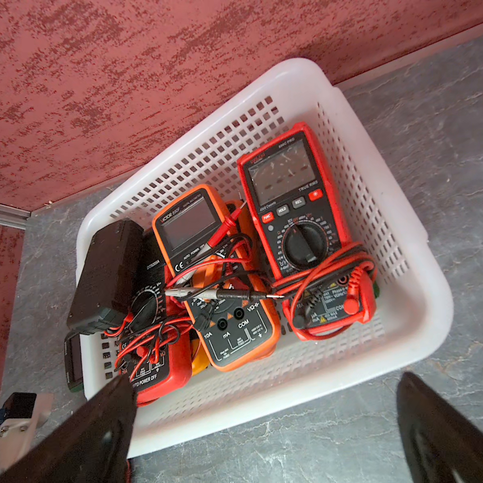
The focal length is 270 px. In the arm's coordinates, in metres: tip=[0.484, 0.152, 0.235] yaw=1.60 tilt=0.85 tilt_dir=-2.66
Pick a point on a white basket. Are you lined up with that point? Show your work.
White basket: at (435, 292)
Going straight down, the gripper lands at: (338, 353)
Gap right in the picture ≈ 0.068 m
Gap up in the picture ≈ 0.039 m
Picture right, in the arm's axes = (cos(yaw), sin(yaw)) = (cos(1.60), sin(1.60)) = (-0.029, 1.000)
Picture up, in the arm's axes = (-sin(yaw), cos(yaw)) = (-1.000, -0.029)
Move = gap right × picture right + gap up × picture up = 0.068 × (-0.029, 1.000) + 0.039 × (-1.000, -0.029) = (-0.041, 0.067) m
Target = tip + move = (0.484, 0.152) + (-0.041, 0.067) = (0.443, 0.219) m
Length of the move = √((-0.041)² + 0.067²) = 0.079 m
Lined up (within 0.02 m)? 0.079 ≥ 0.02, so no
